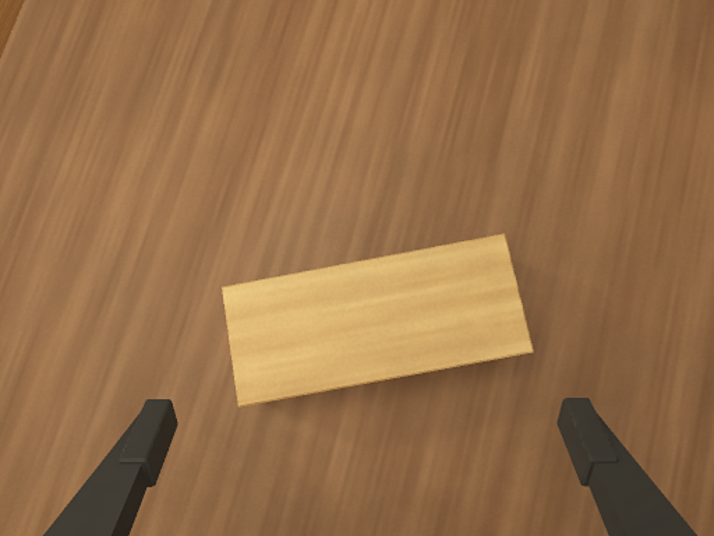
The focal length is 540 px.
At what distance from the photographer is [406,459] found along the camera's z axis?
0.162m

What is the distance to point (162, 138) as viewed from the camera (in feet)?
0.605

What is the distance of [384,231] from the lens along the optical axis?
175 mm

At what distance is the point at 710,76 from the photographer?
17.9cm

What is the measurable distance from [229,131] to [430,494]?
0.133m

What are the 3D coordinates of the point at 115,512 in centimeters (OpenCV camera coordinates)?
(-4.4, 4.5, 9.8)

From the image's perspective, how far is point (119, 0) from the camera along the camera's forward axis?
195mm

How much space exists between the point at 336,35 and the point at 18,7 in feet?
4.343

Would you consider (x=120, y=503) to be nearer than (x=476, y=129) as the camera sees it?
Yes

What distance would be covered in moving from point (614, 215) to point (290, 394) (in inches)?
4.53

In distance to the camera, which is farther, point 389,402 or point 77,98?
point 77,98

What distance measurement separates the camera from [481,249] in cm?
14.7

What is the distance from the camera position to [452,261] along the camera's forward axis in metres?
0.147

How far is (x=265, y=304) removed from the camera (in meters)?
0.147

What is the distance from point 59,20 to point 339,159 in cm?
11.5

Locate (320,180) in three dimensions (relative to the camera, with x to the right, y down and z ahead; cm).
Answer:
(-1.2, -2.9, 17.9)

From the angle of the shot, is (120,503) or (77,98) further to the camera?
(77,98)
